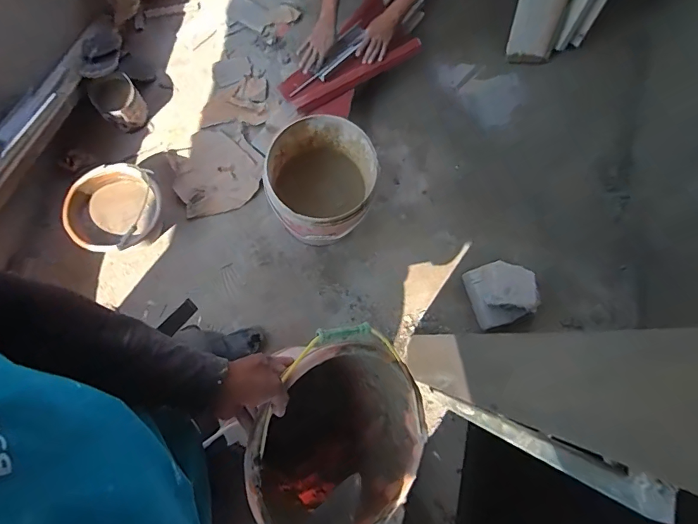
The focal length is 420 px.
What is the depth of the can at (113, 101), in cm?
146.3
